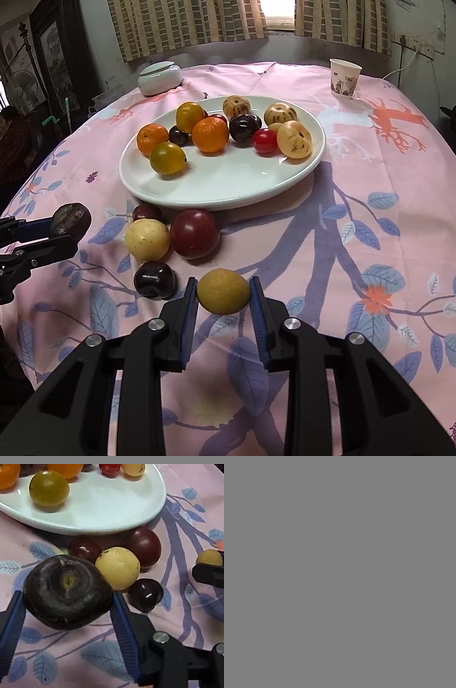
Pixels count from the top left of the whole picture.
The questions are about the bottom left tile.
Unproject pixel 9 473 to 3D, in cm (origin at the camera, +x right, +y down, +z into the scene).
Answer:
(-10.4, -10.4, 19.0)

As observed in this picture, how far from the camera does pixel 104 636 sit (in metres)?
0.172

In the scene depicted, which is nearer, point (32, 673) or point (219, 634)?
point (32, 673)

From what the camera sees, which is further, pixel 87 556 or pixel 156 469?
pixel 156 469

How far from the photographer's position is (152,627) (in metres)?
0.097

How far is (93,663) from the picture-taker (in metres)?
0.158

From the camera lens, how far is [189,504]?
0.324 m

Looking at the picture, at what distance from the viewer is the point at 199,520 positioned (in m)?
0.312

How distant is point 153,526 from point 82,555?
0.122 metres

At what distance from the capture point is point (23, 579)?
17.4cm

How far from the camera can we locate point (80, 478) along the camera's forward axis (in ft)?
0.865

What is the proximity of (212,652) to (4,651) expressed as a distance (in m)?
0.080

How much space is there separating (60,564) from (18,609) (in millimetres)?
35

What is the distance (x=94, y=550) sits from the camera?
18.8cm

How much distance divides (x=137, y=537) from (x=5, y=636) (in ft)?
0.495

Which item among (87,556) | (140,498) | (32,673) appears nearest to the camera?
(32,673)

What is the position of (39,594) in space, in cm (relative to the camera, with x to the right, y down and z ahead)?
(-3.6, 1.0, 10.7)

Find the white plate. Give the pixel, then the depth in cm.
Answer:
(103,513), 24.0 cm
